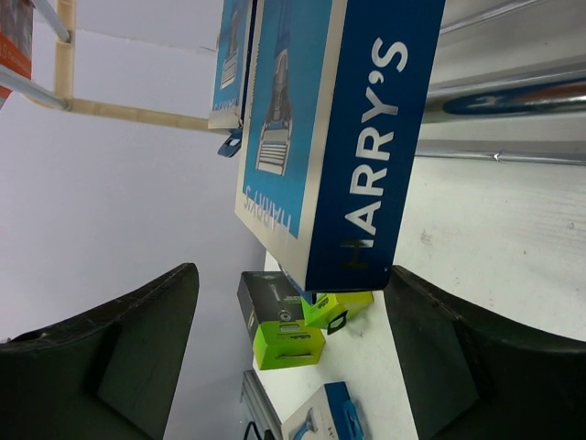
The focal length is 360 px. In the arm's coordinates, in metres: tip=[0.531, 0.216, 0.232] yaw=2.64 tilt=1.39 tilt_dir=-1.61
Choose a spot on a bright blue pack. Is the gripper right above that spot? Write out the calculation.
Bright blue pack: at (341, 68)
Spot straight below the gripper: (284, 264)
Offset right in the image ≈ 0.058 m
Offset up in the image ≈ 0.051 m
Image right, in the arm's axes = (cos(yaw), sin(yaw)) = (cos(2.64), sin(2.64)) = (-0.877, 0.481)
Image up, in the arm's axes = (-sin(yaw), cos(yaw)) = (-0.481, -0.877)
Move = offset right * image right + offset up * image up = 0.058 * (-0.877, 0.481) + 0.051 * (-0.481, -0.877) = (-0.075, -0.017) m
Target = tip + move = (0.531, 0.216) + (-0.075, -0.017) = (0.456, 0.199) m
Distance to move = sqrt((-0.075)^2 + (-0.017)^2) = 0.077 m
Lined up (within 0.02 m)? 0.077 >= 0.02, so no
